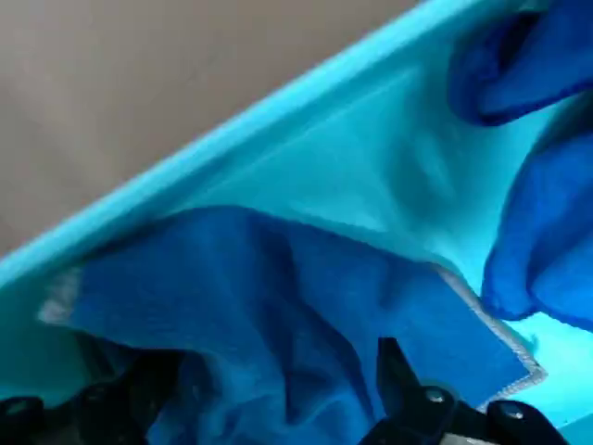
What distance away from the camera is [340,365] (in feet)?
0.510

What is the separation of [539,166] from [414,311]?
0.281ft

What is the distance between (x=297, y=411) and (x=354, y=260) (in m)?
0.069

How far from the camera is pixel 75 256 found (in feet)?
0.384

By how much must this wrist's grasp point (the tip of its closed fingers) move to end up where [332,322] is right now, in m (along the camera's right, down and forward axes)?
(0.024, -0.008, 0.007)

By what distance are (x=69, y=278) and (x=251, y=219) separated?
0.073m

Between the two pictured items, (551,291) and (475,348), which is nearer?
(551,291)

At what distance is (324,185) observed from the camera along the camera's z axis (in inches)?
6.42

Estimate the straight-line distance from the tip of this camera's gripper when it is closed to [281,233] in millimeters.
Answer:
49

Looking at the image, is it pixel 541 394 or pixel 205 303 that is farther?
pixel 541 394

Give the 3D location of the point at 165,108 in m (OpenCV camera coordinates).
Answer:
(-0.056, -0.050, 0.151)

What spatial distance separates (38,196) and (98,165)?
31 millimetres

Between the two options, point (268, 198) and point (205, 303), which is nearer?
point (205, 303)

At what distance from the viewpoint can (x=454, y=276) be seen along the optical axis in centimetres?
17.4

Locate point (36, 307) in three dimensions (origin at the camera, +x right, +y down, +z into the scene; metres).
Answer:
(-0.097, 0.029, 0.131)

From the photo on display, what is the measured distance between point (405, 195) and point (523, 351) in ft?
0.348

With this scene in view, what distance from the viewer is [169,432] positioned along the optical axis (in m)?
0.143

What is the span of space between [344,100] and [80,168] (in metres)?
0.118

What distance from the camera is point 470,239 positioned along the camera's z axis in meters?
0.173

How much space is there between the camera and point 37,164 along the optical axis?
155 millimetres

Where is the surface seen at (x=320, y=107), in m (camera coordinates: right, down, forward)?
(0.008, -0.044, 0.132)

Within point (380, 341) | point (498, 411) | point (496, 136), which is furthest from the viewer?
point (496, 136)

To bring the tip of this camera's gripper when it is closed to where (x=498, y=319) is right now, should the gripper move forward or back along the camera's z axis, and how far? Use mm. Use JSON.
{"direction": "forward", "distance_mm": 24}

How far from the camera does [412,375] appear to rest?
0.363 ft

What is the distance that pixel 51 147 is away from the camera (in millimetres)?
153

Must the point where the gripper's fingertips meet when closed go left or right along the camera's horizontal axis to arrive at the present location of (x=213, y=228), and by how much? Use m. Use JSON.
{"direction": "left", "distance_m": 0.027}

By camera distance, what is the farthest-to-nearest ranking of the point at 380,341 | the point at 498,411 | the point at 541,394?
the point at 541,394
the point at 380,341
the point at 498,411
